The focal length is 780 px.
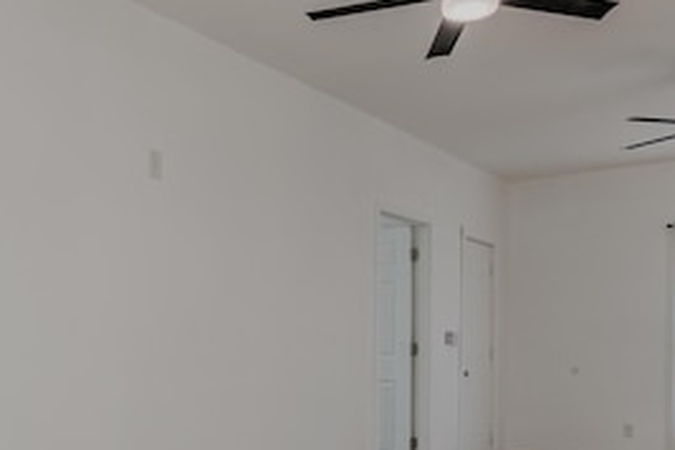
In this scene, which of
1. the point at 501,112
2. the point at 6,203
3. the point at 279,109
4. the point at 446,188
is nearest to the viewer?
the point at 6,203

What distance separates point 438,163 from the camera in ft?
21.8

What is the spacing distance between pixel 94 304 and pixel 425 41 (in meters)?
2.21

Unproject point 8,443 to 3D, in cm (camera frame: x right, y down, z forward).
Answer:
(-127, 84, 277)

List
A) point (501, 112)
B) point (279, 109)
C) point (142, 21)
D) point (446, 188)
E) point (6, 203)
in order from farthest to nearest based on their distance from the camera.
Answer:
point (446, 188) > point (501, 112) > point (279, 109) > point (142, 21) > point (6, 203)

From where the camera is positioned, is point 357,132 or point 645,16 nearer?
point 645,16

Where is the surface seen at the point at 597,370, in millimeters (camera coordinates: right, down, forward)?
(2370, 1384, 7553)

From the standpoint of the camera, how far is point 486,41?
14.3 feet

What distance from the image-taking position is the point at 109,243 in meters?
3.36

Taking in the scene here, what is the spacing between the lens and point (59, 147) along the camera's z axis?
3171 mm

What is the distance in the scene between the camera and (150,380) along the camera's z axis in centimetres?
350

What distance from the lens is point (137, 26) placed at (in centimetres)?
368

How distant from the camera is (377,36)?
4.22 meters

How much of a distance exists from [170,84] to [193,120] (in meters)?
0.22

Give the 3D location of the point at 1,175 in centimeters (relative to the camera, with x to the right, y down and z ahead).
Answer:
(-130, -19, 290)

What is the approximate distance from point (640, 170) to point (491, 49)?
3.68 m

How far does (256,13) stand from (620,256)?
16.1 feet

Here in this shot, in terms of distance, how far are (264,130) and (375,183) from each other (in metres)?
1.31

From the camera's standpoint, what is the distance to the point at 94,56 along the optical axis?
342 cm

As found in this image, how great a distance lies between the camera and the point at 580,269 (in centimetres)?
778

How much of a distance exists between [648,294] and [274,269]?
169 inches

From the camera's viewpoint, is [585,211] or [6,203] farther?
[585,211]

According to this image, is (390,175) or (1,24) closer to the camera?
(1,24)
